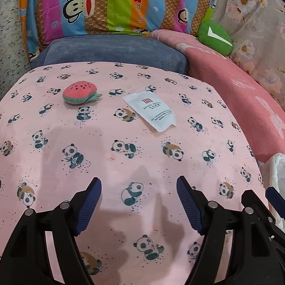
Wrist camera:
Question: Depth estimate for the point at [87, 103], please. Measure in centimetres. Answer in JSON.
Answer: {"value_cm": 23.0}

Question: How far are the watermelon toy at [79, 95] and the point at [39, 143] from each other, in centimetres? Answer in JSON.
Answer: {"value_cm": 10.2}

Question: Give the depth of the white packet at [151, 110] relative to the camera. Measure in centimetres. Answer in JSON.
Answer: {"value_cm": 23.0}

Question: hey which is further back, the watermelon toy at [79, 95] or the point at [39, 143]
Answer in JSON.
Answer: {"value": "watermelon toy at [79, 95]"}

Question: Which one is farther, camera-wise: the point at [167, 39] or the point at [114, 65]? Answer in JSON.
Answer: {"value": "point at [167, 39]"}

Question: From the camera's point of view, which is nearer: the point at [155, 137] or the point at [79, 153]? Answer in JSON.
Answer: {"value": "point at [79, 153]"}

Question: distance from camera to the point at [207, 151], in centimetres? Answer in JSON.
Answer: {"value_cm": 22.4}

